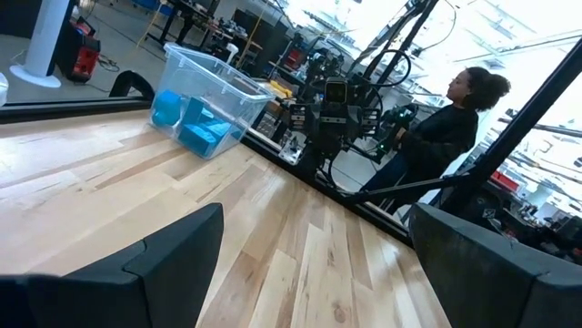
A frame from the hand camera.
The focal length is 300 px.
### Please tell me the depth of the point at 266,309 as seen from the camera. Reply in plain English.
I'd say 32.3 cm.

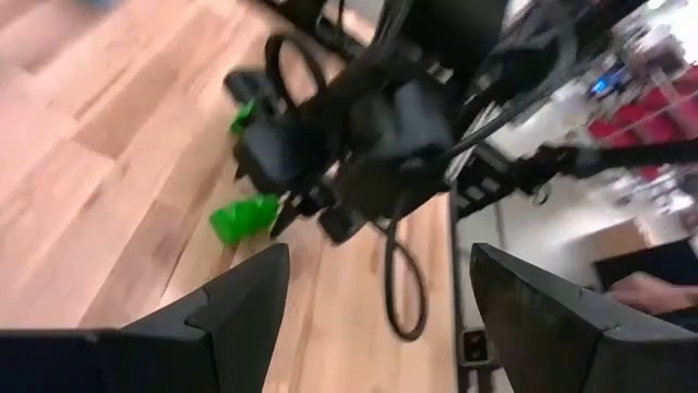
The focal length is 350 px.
### Please tell me the depth of the point at 370,96 as seen from the camera. Reply in plain English.
I'd say 24.0 cm.

